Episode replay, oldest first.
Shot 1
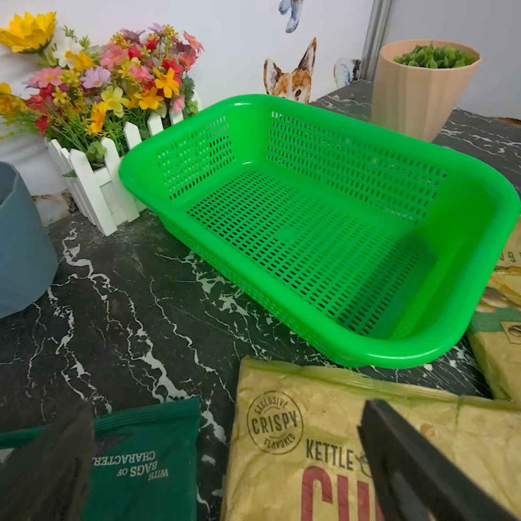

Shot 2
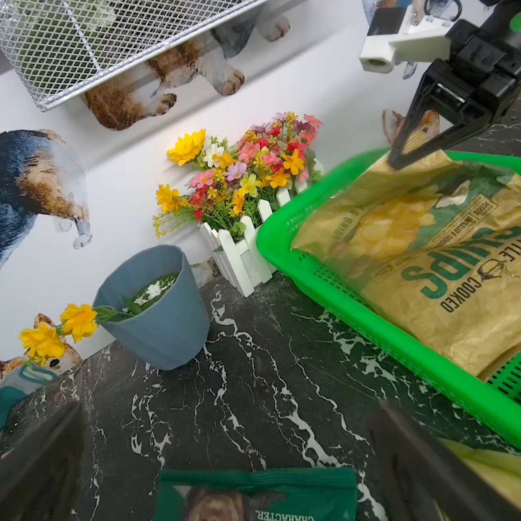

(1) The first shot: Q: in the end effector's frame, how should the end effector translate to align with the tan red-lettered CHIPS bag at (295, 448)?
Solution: Right: 4.8 cm, down: 14.5 cm
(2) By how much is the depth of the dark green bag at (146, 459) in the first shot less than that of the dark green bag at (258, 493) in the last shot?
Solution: 3.5 cm
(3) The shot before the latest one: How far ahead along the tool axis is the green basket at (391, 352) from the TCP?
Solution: 8.1 cm
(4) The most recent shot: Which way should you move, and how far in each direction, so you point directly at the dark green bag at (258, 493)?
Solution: Right: 2.3 cm, down: 21.2 cm
